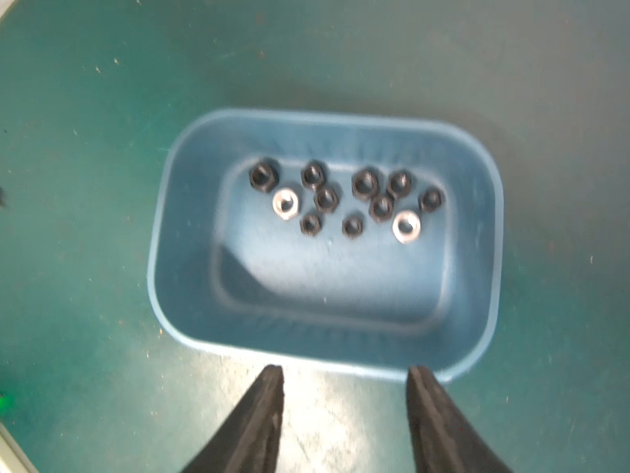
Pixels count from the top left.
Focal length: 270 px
Question: I want to touch the small black nut seen at column 429, row 201. How should I move, in my own frame?
Answer: right: 84 millimeters; up: 2 millimeters; forward: 169 millimeters

